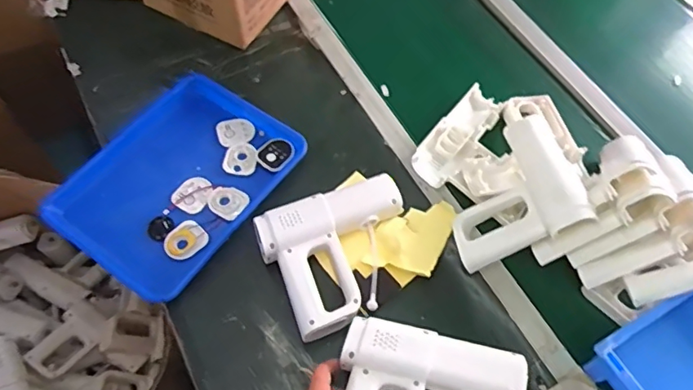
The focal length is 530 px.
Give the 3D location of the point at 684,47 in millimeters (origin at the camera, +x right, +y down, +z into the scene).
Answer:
(809, -353, 1274)

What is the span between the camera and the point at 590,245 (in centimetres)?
73.0

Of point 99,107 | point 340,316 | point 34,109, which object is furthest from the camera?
point 34,109

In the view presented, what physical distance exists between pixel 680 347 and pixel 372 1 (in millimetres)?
837

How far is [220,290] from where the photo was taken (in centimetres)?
73.7

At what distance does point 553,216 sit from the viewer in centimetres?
71.6

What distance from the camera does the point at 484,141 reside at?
0.879 meters

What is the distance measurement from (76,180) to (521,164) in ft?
2.209

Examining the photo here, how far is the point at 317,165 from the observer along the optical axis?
0.859m

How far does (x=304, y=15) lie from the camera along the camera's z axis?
1039 millimetres

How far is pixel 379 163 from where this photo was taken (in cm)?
86.6

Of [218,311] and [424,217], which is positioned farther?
[424,217]

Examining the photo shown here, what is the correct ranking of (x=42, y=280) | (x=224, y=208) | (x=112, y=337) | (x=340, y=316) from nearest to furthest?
(x=340, y=316) → (x=224, y=208) → (x=112, y=337) → (x=42, y=280)

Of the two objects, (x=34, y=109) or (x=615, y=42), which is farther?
(x=34, y=109)

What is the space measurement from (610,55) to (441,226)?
0.939m

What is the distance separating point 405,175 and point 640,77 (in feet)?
2.977

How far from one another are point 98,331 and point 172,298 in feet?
2.373

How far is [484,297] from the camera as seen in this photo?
0.756 m

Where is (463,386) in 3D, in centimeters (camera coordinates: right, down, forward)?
(13.5, 22.1, 61.6)

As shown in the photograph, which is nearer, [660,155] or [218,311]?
[218,311]

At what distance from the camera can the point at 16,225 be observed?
52.15 inches

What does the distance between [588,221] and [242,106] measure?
0.572 metres

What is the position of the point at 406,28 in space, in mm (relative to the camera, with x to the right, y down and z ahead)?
(127, -356, 1132)
